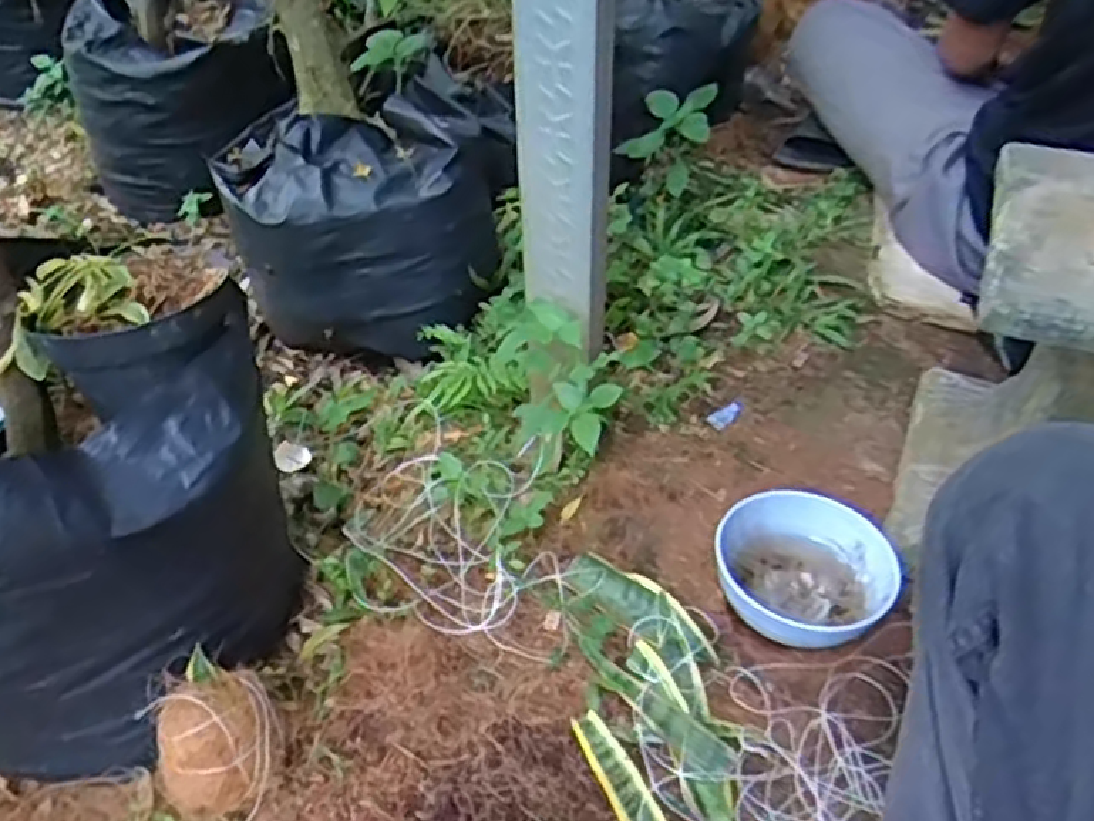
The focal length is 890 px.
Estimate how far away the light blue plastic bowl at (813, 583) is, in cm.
77.0
